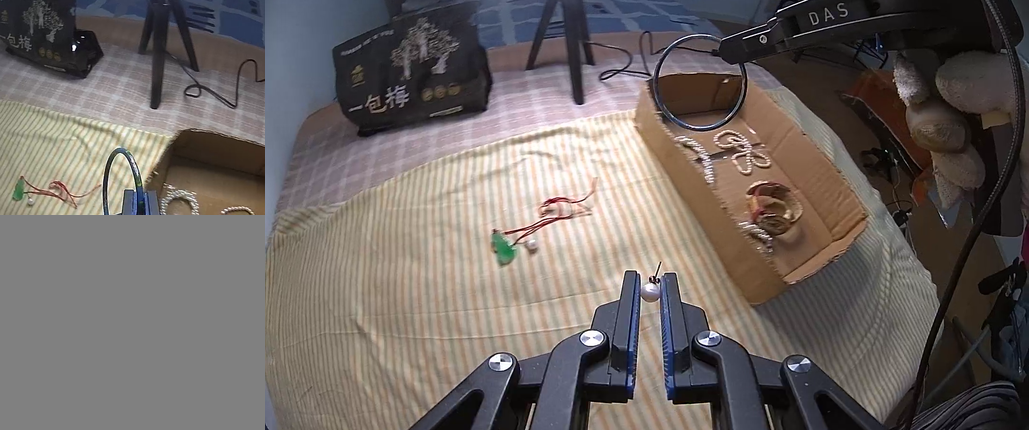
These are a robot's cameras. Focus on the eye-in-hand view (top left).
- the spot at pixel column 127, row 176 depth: 11.6 inches.
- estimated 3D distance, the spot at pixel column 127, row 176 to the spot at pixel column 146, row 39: 9.2 inches.
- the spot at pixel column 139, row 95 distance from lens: 14.8 inches.
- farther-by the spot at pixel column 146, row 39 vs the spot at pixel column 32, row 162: 3.4 inches.
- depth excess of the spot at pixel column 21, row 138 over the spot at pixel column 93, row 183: 1.7 inches.
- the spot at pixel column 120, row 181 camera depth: 11.4 inches.
